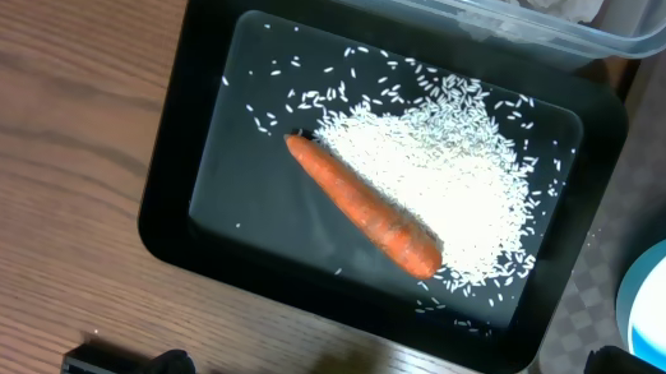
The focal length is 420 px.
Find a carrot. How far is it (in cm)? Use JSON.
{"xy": [359, 222], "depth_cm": 27.2}
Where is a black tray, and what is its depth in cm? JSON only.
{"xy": [181, 185], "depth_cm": 29.2}
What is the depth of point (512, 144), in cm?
27.6
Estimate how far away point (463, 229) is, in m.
0.286
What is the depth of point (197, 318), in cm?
31.7
